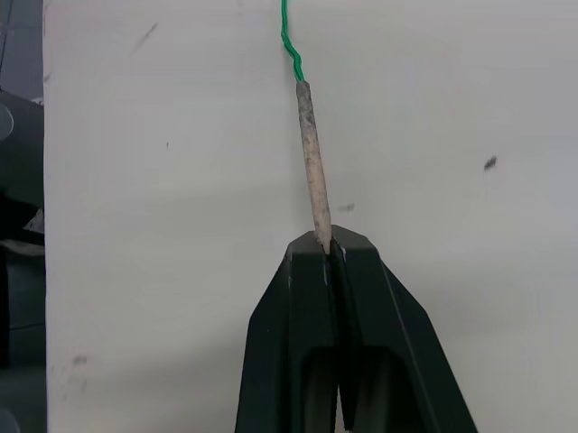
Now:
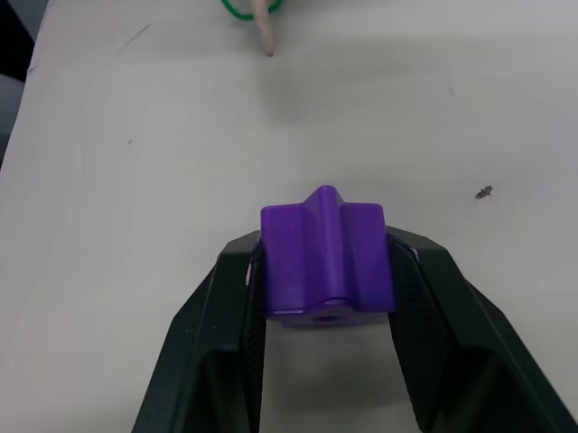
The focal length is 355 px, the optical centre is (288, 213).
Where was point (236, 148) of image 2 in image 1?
[271, 145]
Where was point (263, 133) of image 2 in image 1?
[292, 129]
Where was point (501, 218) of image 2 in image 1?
[506, 184]
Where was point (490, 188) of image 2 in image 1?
[495, 158]
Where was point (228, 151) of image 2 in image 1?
[265, 148]
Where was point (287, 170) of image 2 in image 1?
[322, 161]
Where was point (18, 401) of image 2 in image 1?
[131, 398]
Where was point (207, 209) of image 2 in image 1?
[258, 205]
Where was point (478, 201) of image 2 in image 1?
[485, 172]
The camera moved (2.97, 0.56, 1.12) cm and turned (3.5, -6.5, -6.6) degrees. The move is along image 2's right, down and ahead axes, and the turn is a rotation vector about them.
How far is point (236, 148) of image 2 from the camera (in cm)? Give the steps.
Match in image 1: (271, 145)
Lens distortion: small
Corrected for the turn = (271, 145) rotated by (-3.5, 6.5, 6.6) degrees = (318, 168)
Disparity in x = 318 - 236 = 82 px
Pixels from centre = 318 - 288 = 30 px
Depth = (focal length × move right - pixels from centre × move ahead) / disparity = (355 × 2.97 - 30 × 1.12) / 82 = (1054.35 - 33.6) / 82 = 1020.75 / 82 = 12.4 cm
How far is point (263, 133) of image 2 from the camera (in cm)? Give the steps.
Match in image 1: (292, 129)
Lens distortion: small
Corrected for the turn = (292, 129) rotated by (-3.5, 6.5, 6.6) degrees = (341, 154)
Disparity in x = 341 - 263 = 78 px
Pixels from centre = 341 - 288 = 53 px
Depth = (focal length × move right - pixels from centre × move ahead) / disparity = (355 × 2.97 - 53 × 1.12) / 78 = (1054.35 - 59.36) / 78 = 994.99 / 78 = 12.8 cm
